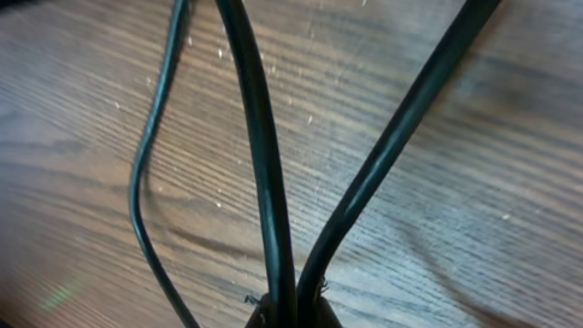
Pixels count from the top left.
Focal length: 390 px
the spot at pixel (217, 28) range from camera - 6 in.
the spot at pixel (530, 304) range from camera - 5 in.
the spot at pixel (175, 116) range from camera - 6 in.
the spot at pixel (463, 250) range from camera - 5 in.
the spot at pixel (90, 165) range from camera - 8 in.
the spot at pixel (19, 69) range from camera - 8 in.
